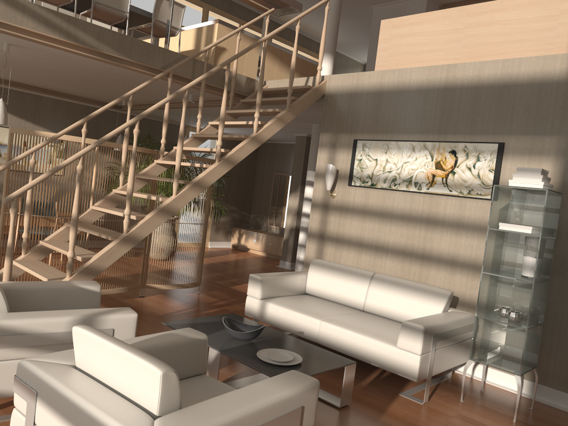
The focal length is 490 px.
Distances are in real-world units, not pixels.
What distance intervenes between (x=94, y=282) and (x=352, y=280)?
224 cm

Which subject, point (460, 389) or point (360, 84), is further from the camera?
point (360, 84)

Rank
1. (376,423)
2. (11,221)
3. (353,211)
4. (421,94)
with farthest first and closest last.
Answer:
(353,211)
(421,94)
(11,221)
(376,423)

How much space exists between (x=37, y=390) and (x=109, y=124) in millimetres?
7229

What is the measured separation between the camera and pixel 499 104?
4.16 meters

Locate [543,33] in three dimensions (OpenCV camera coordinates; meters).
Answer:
(2.18, -1.51, 4.13)

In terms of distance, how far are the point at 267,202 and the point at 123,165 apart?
6.00m

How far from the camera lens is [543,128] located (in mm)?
3907

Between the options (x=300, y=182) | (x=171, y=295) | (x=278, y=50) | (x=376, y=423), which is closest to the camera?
(x=376, y=423)

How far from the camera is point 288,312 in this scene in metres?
4.17

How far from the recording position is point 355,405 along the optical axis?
330 centimetres

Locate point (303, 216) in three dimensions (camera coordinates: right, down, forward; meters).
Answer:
(0.29, 0.05, 7.25)

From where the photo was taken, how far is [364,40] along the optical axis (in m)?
11.6

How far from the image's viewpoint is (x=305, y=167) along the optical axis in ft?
28.5

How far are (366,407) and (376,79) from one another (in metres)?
3.19

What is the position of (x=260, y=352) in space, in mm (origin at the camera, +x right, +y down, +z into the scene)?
(-153, 905, 3191)

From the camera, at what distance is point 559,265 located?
3.78 m

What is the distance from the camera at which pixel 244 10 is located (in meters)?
10.3

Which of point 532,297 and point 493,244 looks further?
point 493,244

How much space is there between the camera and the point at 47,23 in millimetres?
4299

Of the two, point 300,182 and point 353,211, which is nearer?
point 353,211

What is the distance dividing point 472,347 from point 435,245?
3.67 ft

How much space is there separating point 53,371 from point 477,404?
2971 millimetres
